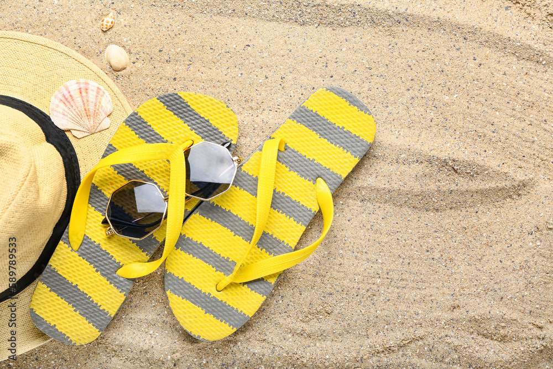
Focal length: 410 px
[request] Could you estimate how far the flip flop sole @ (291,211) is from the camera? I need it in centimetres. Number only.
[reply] 39.0
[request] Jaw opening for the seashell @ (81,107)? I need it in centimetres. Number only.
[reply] 5.6
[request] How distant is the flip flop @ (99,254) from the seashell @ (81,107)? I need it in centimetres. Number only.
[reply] 13.3
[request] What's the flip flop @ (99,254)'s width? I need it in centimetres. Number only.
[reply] 9.4
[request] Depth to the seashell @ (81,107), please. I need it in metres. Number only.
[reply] 0.358
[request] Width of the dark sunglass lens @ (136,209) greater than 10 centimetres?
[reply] no
